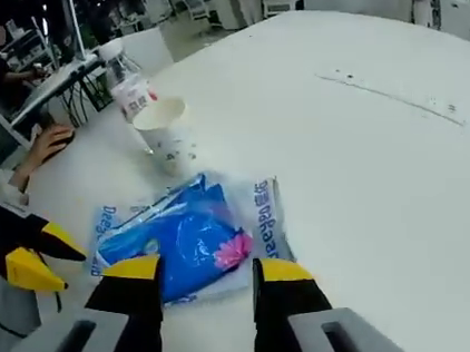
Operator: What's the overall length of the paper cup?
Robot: 9.9 cm
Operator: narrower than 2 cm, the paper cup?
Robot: no
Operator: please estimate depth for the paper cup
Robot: 24.3 cm
